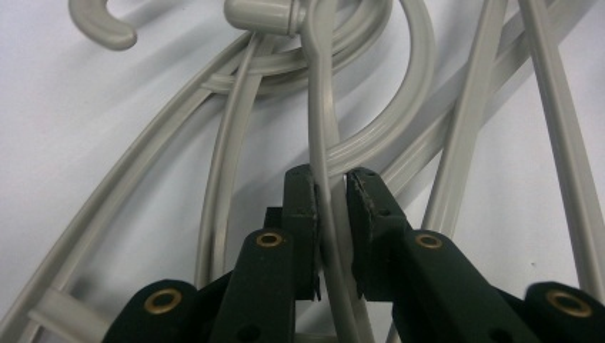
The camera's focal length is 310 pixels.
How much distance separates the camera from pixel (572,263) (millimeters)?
about 137 mm
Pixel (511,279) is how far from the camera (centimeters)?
about 13.3 cm
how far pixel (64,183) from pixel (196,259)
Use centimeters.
about 7.4 cm
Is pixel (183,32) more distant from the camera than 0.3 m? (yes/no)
no
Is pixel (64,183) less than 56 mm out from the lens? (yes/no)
no
